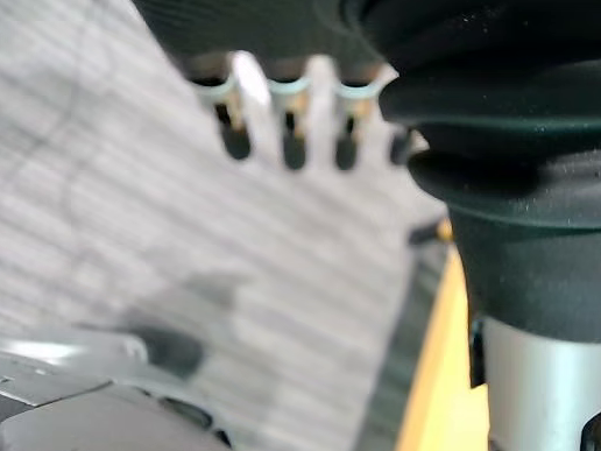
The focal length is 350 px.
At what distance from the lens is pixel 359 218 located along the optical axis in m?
0.756

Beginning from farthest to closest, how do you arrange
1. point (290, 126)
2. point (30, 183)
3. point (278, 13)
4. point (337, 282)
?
point (337, 282)
point (30, 183)
point (290, 126)
point (278, 13)

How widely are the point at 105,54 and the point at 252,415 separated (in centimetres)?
63.5

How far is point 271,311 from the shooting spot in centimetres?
62.0

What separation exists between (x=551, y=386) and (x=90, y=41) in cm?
72.7

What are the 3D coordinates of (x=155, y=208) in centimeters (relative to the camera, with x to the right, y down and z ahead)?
(-23.3, -2.8, 57.3)

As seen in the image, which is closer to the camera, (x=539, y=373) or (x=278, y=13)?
(x=539, y=373)

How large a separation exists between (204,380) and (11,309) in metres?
0.276

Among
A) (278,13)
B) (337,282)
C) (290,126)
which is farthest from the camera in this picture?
(337,282)

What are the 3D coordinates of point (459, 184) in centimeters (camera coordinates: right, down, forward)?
(2.8, -0.7, 6.2)

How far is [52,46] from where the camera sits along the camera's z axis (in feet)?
1.836

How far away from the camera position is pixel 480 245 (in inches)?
2.55

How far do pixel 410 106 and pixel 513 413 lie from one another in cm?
6.3

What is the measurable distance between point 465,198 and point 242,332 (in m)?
0.573

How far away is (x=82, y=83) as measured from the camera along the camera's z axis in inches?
22.27

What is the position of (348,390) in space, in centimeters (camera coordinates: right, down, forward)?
(9.1, 31.1, 65.2)

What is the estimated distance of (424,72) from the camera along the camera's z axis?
0.062m

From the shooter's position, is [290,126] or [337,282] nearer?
[290,126]

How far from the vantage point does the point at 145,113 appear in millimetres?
601

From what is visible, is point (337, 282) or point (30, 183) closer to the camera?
point (30, 183)

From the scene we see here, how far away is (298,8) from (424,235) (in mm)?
704

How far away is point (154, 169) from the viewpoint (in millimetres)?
586

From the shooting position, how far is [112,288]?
0.520 m
